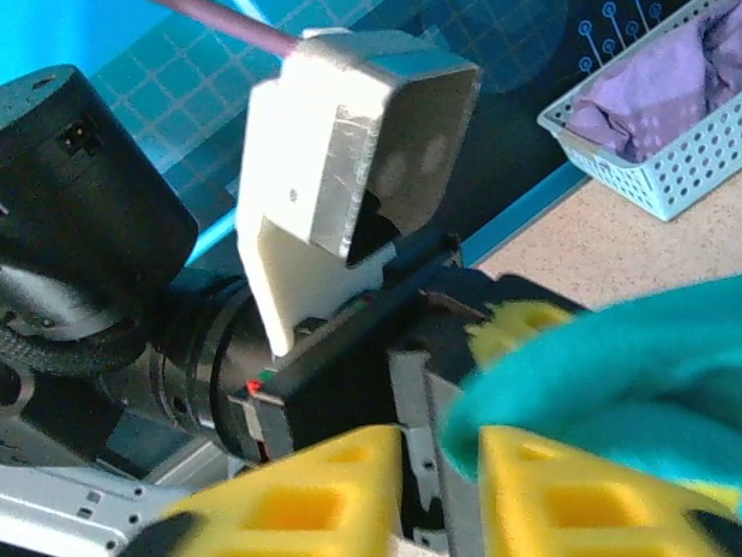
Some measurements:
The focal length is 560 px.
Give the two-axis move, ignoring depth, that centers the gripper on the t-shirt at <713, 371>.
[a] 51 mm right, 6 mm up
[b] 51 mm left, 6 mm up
[a] 51 mm right, 6 mm up
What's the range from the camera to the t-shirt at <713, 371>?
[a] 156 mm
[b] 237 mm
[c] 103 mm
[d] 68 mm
[c] 103 mm
